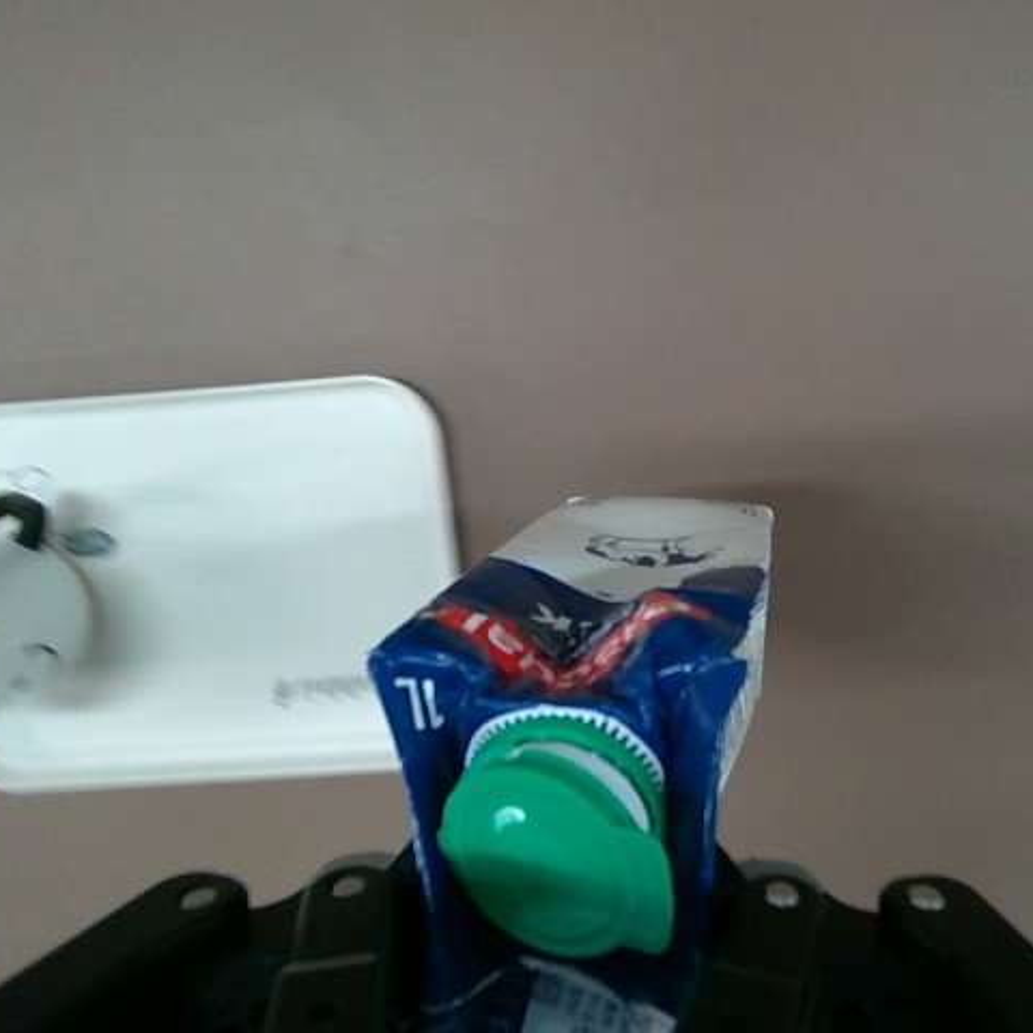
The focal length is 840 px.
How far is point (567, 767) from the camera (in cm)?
10.0
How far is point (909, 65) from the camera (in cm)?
39.0
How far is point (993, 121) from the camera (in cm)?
39.5
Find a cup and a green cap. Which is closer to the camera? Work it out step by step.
Cup: pixel (11, 597), depth ~ 40.9 cm
Green cap: pixel (552, 833), depth ~ 10.1 cm
Compare the depths: 10.1 < 40.9
Closer to the camera: green cap
